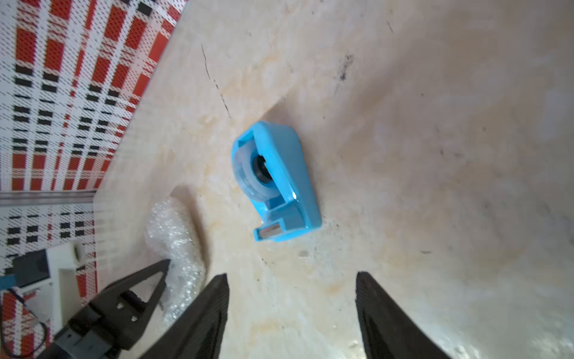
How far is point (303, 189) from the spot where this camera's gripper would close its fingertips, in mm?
89

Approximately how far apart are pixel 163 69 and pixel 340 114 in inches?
16.56

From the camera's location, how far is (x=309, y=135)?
19.1cm

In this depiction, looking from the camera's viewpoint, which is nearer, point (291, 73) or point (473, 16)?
point (473, 16)

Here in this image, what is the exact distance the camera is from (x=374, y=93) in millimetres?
158

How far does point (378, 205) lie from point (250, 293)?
0.553 feet

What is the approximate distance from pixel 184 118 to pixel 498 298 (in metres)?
0.407

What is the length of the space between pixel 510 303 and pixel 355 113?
0.143m

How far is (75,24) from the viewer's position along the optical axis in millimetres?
369

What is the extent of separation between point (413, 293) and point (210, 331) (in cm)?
13.0

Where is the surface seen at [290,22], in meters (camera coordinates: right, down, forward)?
(0.003, -0.154, 0.215)

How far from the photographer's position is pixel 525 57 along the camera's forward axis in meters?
0.110

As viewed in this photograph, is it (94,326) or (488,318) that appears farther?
(94,326)

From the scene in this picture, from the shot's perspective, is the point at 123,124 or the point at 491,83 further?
the point at 123,124

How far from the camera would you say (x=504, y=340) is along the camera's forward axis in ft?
0.361

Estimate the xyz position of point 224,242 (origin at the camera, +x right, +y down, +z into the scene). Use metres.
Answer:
(-0.080, 0.078, 0.259)

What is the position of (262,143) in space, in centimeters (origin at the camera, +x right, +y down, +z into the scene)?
(-2.1, -2.6, 16.8)

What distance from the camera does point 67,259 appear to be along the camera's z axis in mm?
232

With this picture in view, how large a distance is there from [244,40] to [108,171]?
0.663 metres

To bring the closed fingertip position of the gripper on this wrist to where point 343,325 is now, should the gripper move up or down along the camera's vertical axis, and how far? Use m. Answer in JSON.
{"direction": "down", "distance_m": 0.062}

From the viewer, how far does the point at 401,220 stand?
5.60 inches

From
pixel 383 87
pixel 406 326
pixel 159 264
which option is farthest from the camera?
pixel 159 264

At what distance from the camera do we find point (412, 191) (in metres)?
0.139

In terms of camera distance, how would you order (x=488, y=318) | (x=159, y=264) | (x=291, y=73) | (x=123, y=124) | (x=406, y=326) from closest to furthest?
(x=406, y=326), (x=488, y=318), (x=291, y=73), (x=159, y=264), (x=123, y=124)

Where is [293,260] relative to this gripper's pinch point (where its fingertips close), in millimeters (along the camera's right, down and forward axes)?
(6, 25, 100)

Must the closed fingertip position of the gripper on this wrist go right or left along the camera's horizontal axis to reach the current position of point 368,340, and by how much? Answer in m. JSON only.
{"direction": "right", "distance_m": 0.032}

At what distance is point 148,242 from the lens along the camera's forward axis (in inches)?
11.44
